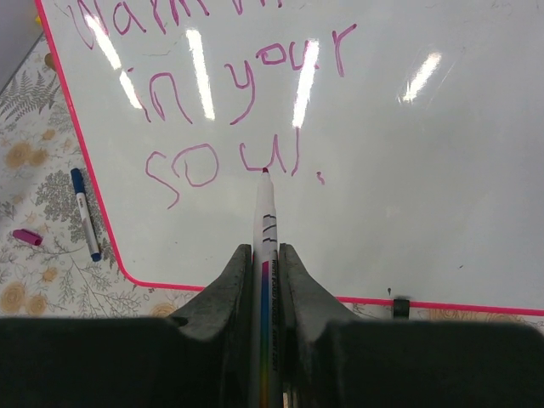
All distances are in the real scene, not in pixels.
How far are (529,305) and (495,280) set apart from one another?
3.8 centimetres

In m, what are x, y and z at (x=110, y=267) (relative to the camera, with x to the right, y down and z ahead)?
(-0.194, 0.076, 0.435)

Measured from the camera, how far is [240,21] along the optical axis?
0.261 metres

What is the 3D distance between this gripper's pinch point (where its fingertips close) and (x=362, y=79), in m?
0.166

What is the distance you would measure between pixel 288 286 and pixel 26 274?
0.486m

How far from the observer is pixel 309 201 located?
307mm

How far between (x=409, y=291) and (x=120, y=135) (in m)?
0.289

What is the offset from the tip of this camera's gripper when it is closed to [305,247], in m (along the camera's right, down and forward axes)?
(0.032, 0.019, 0.178)

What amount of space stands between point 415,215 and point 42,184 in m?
0.489

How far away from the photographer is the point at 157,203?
13.55 inches

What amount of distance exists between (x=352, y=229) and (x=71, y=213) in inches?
14.68

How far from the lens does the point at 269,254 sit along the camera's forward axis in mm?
131

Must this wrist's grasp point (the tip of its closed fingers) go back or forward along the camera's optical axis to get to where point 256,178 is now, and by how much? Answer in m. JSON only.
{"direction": "forward", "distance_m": 0.160}

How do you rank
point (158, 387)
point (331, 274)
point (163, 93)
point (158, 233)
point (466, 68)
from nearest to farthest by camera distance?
point (158, 387) < point (466, 68) < point (163, 93) < point (331, 274) < point (158, 233)

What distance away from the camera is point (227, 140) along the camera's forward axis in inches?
11.85

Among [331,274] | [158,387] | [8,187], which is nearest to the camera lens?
[158,387]

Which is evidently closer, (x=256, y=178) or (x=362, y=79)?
(x=362, y=79)

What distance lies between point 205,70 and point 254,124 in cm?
5.5

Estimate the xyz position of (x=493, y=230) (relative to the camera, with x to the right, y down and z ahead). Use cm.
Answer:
(17.0, 2.1, 28.2)

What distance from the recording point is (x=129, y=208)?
0.354 meters

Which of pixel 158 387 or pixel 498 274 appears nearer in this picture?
pixel 158 387

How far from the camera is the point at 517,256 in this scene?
0.286 m

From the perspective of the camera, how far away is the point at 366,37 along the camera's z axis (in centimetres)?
24.7

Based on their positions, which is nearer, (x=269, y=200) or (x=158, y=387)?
(x=158, y=387)

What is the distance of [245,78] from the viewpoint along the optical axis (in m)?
0.277

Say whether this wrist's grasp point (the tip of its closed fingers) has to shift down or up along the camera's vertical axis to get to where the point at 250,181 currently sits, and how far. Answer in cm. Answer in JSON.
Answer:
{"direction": "up", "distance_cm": 3.9}

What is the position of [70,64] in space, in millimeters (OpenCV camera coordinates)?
(-170, -118, 306)
